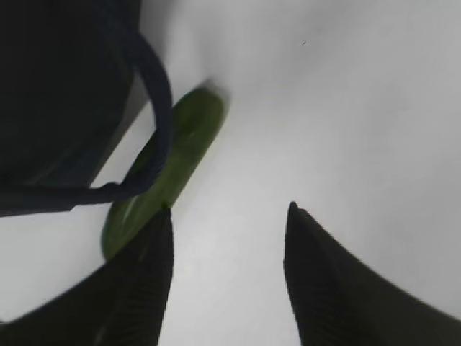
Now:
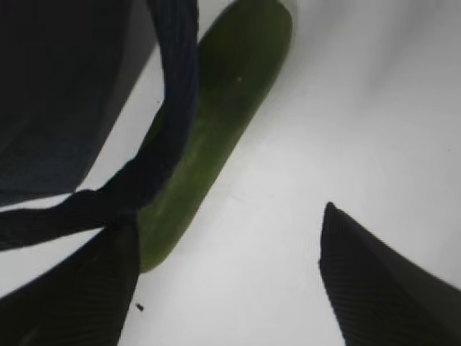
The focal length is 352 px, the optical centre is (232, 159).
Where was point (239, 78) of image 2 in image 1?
[193, 134]
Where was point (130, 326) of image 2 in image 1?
hidden
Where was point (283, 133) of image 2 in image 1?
[221, 171]
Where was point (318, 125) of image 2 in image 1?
[243, 166]
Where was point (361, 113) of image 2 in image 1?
[268, 158]
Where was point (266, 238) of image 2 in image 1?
[209, 245]
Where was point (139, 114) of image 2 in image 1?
[124, 157]
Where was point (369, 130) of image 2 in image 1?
[273, 169]
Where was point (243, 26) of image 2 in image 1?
[196, 104]
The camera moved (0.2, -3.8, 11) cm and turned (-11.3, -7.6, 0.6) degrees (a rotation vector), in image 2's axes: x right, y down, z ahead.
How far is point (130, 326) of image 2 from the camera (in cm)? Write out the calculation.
In image 1: hidden, so can't triangulate
Depth by eye ≈ 27.4 cm
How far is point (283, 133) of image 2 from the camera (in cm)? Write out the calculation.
In image 1: (221, 171)
Lens distortion: small
Corrected for the turn = (221, 171) rotated by (11.3, 7.6, -0.6) degrees = (268, 101)
Parallax in y = 101 − 133 = -32 px
Pixels from centre = 101 − 159 = -58 px
Depth = (focal length × move down − pixels from centre × move ahead) ÷ parallax = (352 × (-3.8) − (-58) × 11) ÷ (-32) = (-1337.6 − (-638)) ÷ (-32) = -699.6 ÷ (-32) = 21.9 cm
